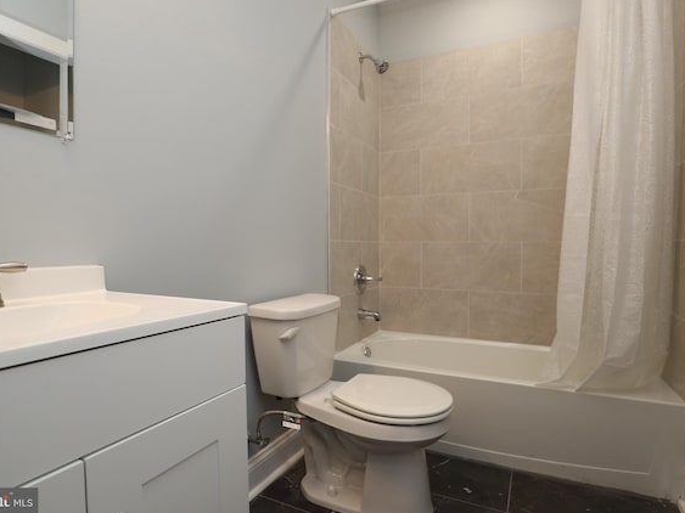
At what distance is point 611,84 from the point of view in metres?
1.58

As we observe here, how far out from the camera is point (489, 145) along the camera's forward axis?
2363 mm

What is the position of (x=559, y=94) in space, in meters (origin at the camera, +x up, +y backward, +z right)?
(0.86, -2.20, 1.15)

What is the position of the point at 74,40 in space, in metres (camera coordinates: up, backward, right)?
(0.51, -0.99, -0.64)

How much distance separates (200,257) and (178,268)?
0.30 feet

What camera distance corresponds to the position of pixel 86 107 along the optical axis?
1.02m

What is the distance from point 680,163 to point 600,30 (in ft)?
1.96

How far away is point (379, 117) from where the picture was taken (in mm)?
2633

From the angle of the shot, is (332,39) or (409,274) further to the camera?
(409,274)

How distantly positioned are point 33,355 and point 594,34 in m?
2.04

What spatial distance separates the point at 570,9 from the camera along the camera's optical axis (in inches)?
86.3

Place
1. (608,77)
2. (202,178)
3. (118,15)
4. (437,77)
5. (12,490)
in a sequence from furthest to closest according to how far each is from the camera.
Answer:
(437,77), (608,77), (202,178), (118,15), (12,490)

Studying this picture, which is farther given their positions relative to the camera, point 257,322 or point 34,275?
point 257,322

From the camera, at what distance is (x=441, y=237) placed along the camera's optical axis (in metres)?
2.50

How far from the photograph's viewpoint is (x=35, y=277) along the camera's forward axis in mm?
909

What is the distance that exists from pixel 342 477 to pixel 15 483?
127 cm

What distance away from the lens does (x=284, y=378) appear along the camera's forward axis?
4.92 feet

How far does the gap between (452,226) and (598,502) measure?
1.47 meters

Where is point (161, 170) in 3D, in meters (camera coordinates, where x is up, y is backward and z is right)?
(0.25, -1.21, -0.53)

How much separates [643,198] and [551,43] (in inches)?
45.7

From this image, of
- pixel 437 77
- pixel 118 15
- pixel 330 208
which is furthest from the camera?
pixel 437 77

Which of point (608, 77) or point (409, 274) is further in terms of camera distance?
point (409, 274)

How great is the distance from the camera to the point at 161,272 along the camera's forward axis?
47.9 inches
